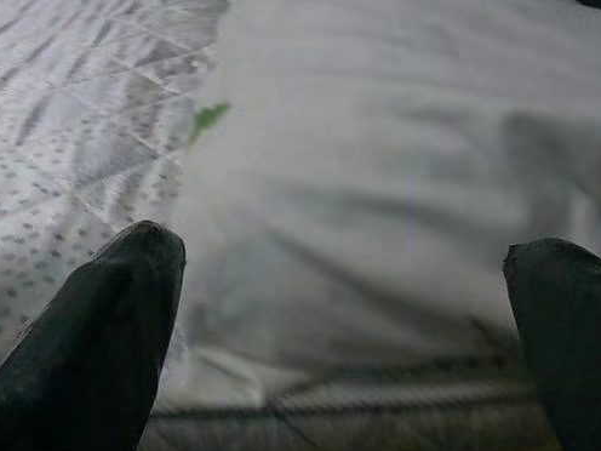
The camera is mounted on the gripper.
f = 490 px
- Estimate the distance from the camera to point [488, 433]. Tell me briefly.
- Somewhere near 288 millimetres.
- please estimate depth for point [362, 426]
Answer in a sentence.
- That's 279 millimetres.
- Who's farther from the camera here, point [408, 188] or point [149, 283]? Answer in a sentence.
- Point [408, 188] is deeper.
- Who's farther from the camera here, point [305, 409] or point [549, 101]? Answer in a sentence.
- It's point [305, 409].
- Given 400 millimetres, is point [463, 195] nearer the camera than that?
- yes
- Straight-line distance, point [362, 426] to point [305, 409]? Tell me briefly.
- Around 35 millimetres, point to point.
